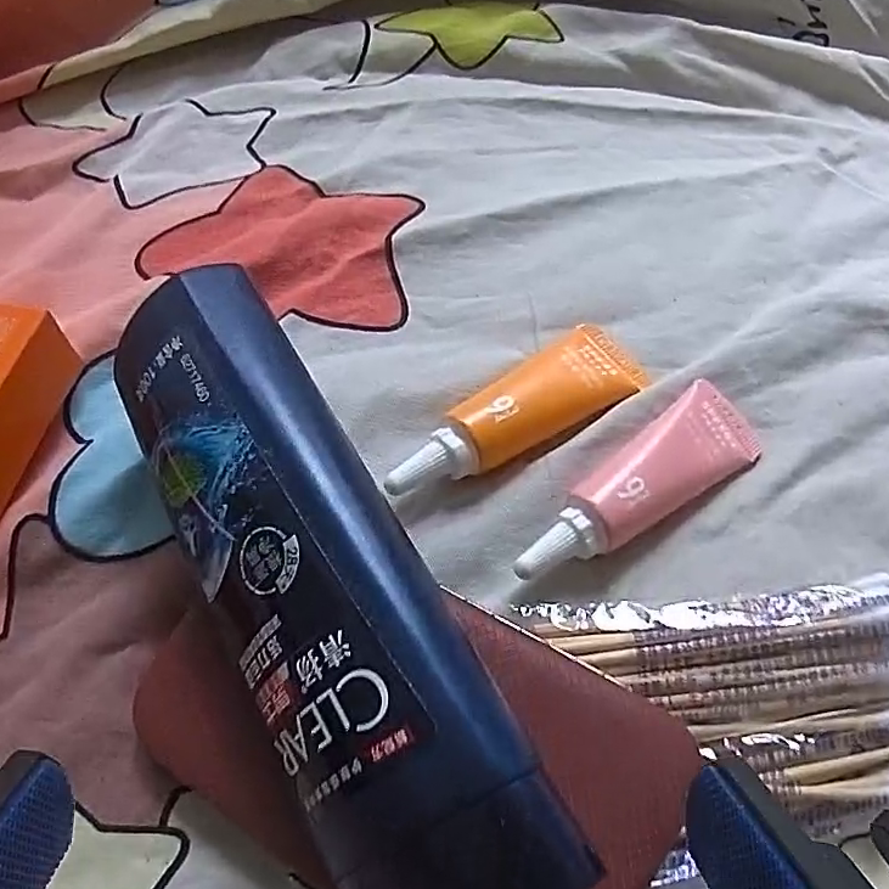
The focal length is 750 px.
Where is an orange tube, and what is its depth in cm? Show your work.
Position in the image: (534, 415)
Endpoints: (486, 386), (532, 458)
Apparent size = sqrt((532 - 486)**2 + (458 - 386)**2) = 85 px
Real size ~ 2.0 cm
Depth = focal length * real size / apparent size = 750 * 2.0 / 85 = 17.6 cm
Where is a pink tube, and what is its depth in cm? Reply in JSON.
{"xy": [650, 476], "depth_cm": 16.0}
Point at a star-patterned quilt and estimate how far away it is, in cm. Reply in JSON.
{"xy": [710, 202], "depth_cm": 20.7}
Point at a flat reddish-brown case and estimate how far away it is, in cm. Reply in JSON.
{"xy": [624, 771], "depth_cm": 12.8}
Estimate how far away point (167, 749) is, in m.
0.14
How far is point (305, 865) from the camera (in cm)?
12.9
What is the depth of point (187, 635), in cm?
14.7
